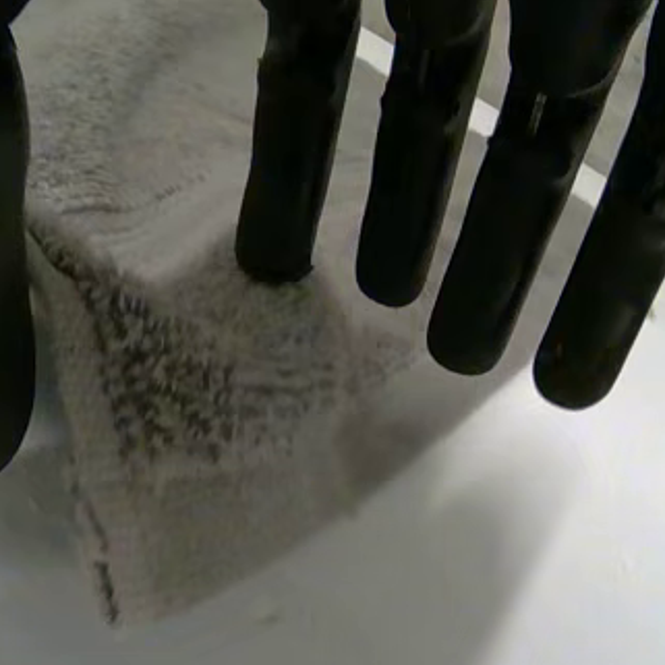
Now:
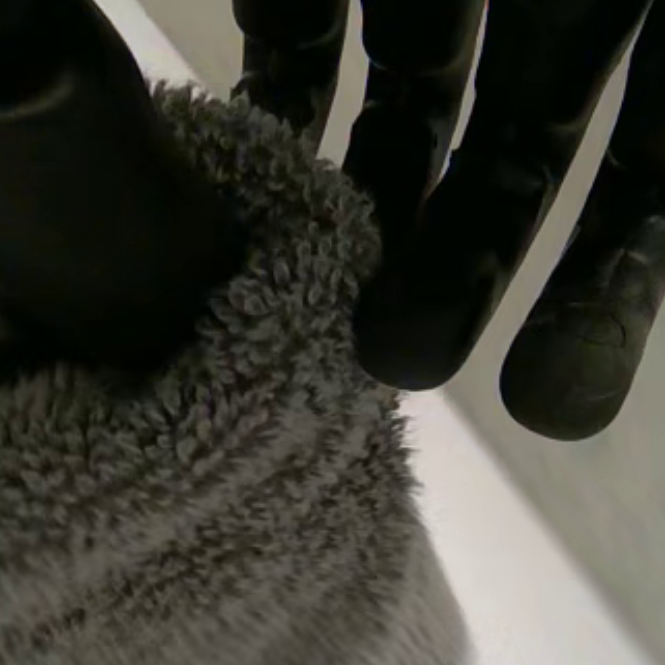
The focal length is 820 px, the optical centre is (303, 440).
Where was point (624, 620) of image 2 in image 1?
out of view
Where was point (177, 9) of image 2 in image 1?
out of view
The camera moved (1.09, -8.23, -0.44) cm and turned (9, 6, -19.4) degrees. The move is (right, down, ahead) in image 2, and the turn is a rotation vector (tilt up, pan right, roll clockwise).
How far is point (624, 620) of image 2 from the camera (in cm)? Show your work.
Match in image 1: out of view, so can't triangulate
Depth ≈ 61.2 cm
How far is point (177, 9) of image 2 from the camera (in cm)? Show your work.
Match in image 1: out of view, so can't triangulate
Depth ≈ 79.0 cm
